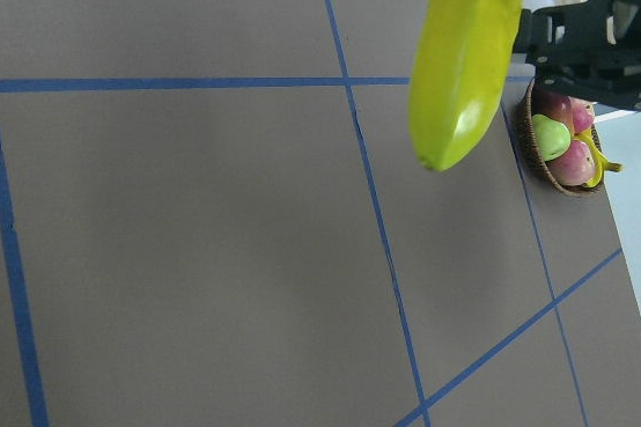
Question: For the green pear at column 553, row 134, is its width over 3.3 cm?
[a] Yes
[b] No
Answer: a

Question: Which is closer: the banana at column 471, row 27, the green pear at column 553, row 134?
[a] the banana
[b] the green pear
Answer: a

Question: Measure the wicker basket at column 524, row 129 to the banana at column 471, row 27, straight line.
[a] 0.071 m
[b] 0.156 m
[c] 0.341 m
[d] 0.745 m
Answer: d

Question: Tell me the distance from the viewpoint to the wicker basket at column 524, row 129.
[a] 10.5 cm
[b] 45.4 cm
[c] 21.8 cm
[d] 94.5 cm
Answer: d

